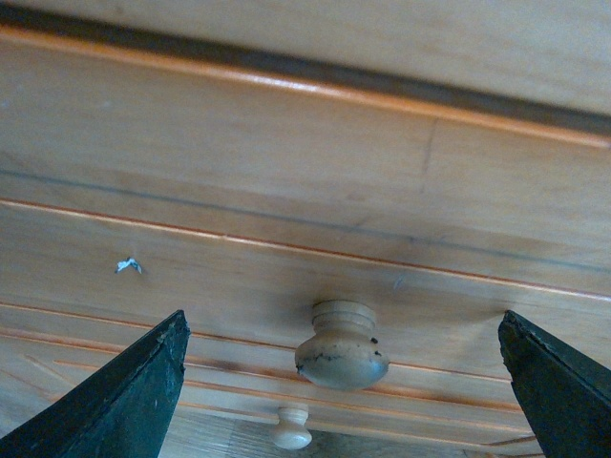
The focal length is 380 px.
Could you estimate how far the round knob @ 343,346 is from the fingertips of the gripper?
10mm.
